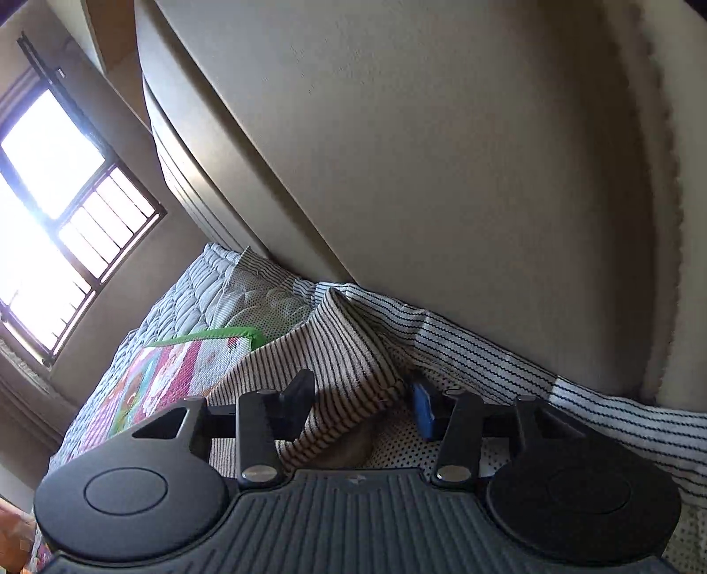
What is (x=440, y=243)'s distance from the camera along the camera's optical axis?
0.352ft

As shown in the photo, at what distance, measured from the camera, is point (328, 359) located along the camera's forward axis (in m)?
0.15

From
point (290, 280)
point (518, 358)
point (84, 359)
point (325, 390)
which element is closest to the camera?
point (518, 358)

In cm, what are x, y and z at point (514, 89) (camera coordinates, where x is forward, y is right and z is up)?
(4.8, 2.9, 4.0)

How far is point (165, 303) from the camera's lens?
798mm

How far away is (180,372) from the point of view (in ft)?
0.94

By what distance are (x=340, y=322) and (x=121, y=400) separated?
21.74 inches

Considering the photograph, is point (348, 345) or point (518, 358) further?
point (348, 345)

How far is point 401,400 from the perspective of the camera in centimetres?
12.8

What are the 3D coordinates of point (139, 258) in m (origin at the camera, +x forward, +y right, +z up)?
(1.684, -1.333, 0.252)

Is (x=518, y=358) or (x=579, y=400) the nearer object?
(x=579, y=400)

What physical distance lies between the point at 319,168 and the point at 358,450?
0.385 feet

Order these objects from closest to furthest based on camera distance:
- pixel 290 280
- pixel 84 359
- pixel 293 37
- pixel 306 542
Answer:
pixel 306 542 < pixel 293 37 < pixel 290 280 < pixel 84 359

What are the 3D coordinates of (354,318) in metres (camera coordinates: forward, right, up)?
(0.170, -0.002, -0.010)

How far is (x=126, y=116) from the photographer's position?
1.37m

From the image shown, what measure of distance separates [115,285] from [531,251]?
7.147 feet

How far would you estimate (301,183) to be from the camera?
0.16m

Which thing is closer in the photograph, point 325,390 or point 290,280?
point 325,390

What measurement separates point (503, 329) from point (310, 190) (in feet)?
0.36

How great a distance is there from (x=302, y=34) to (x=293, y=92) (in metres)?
0.03

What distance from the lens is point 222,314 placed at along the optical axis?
0.30 m

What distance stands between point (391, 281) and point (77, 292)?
2.32 meters

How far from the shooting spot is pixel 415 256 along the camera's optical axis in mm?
127
